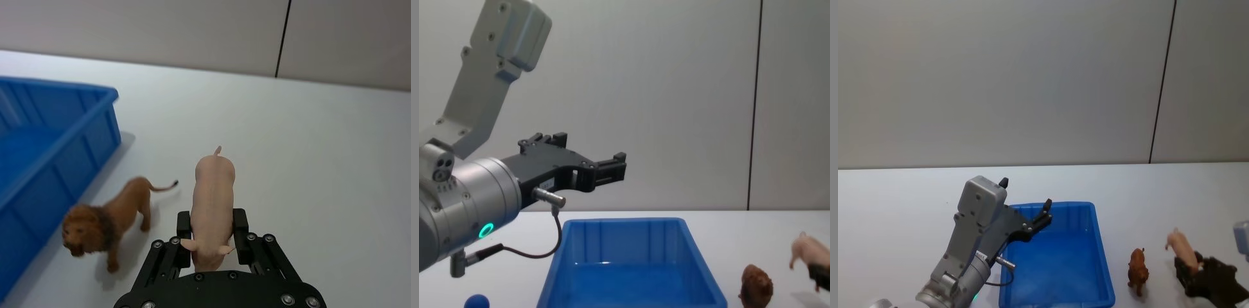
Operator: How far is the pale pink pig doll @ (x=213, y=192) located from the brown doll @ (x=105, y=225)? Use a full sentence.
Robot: The distance of the pale pink pig doll @ (x=213, y=192) from the brown doll @ (x=105, y=225) is about 7.7 cm.
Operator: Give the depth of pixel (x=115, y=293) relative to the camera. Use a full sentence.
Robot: Seen from the camera, pixel (x=115, y=293) lies at a depth of 19.3 cm.
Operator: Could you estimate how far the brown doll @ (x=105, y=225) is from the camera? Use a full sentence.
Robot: The brown doll @ (x=105, y=225) has a depth from the camera of 17.1 cm.
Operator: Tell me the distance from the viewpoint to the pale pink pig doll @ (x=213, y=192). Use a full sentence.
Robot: The pale pink pig doll @ (x=213, y=192) sits 16.6 cm from the camera.
